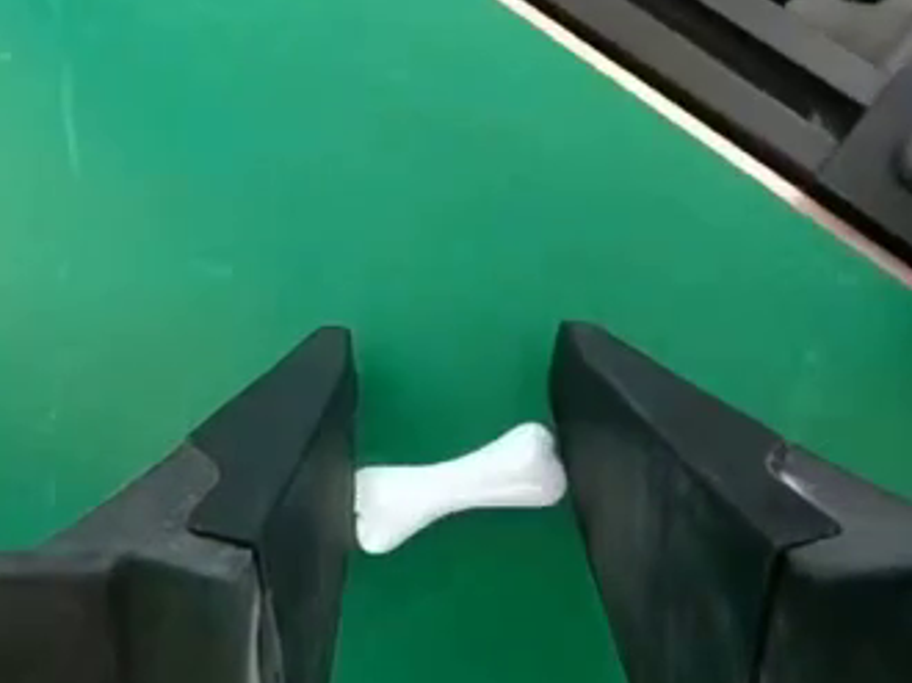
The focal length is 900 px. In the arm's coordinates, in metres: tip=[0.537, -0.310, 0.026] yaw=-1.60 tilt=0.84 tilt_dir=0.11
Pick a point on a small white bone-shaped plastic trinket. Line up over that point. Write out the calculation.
Small white bone-shaped plastic trinket: pixel (462, 493)
Spot straight below the gripper: (458, 382)
Error right in the image ≈ 0.000 m
Error up in the image ≈ -0.015 m
Image right, in the arm's axes = (cos(yaw), sin(yaw)) = (cos(-1.60), sin(-1.60)) = (-0.029, -1.000)
Image up, in the arm's axes = (-sin(yaw), cos(yaw)) = (1.000, -0.029)
Move = error right * image right + error up * image up = 0.000 * (-0.029, -1.000) + (-0.015) * (1.000, -0.029) = (-0.015, 0.000) m
Target = tip + move = (0.537, -0.310) + (-0.015, 0.000) = (0.522, -0.310) m
Length of the move = sqrt((-0.015)^2 + 0.000^2) = 0.015 m
Lined up before moving (within 0.02 m)? 0.015 < 0.02, so yes
